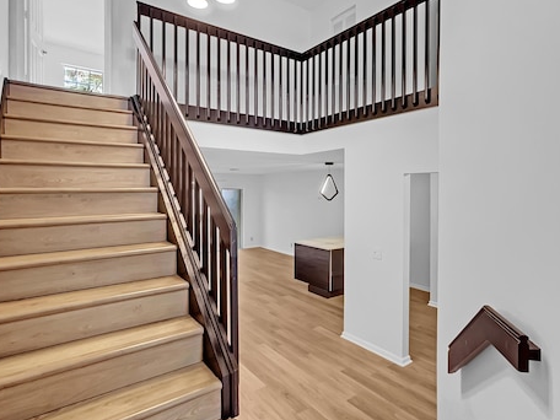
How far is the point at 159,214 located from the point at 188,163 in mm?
469

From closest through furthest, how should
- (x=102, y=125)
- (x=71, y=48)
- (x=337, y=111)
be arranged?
(x=102, y=125)
(x=337, y=111)
(x=71, y=48)

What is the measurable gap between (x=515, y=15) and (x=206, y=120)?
2.96 m

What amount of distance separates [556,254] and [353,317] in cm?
313

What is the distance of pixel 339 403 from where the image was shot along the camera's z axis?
272cm

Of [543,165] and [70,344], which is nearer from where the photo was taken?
[543,165]

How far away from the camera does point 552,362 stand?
38.1 inches

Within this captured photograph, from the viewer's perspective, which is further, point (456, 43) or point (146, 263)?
point (146, 263)

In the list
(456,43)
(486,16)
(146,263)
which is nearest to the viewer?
(486,16)

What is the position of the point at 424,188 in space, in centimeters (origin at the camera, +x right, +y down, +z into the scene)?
(263, -39, 602)

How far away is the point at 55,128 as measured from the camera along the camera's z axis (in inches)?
108

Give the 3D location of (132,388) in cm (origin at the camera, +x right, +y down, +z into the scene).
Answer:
(-69, 84, 163)

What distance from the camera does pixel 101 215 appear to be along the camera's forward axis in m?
2.26

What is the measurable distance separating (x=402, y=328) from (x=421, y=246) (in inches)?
121

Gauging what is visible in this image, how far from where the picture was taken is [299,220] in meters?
8.59

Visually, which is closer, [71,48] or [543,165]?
[543,165]

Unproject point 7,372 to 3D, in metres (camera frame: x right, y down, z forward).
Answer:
(-1.09, 0.66, 1.43)

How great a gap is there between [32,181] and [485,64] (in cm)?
262

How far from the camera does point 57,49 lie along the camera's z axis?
6915mm

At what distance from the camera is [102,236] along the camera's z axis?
83.2 inches

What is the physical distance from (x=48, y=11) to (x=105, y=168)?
17.0 feet

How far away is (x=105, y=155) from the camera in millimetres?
2686

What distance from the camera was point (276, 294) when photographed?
18.6 feet
